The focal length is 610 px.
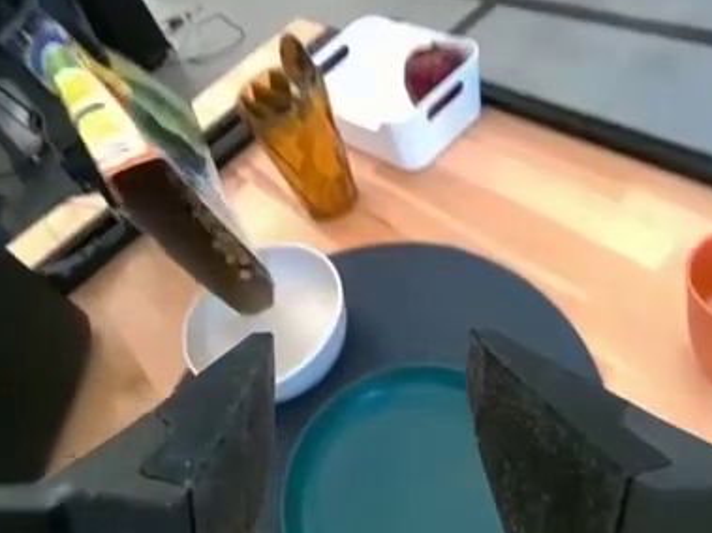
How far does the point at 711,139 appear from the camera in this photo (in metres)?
1.578

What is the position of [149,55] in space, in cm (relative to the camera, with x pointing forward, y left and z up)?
(289.7, 101.4, 103.6)

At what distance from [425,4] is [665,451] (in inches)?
102.75

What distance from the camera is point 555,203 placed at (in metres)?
0.590

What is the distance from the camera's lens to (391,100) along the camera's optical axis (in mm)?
770

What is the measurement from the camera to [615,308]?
1.659 feet

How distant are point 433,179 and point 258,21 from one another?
8.161 ft

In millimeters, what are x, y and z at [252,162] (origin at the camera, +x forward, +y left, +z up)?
(790, 136, 137)

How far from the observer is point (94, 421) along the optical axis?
60.6cm

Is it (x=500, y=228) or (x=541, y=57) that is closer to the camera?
(x=500, y=228)

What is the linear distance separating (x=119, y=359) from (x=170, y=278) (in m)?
0.110

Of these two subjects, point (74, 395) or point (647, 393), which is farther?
point (74, 395)

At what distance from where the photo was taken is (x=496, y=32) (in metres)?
2.166

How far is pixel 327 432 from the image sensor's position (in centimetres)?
48.7

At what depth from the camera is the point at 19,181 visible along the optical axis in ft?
7.612

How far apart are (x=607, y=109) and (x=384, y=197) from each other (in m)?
1.323

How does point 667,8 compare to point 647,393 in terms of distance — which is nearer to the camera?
point 647,393

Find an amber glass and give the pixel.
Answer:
(297, 77)
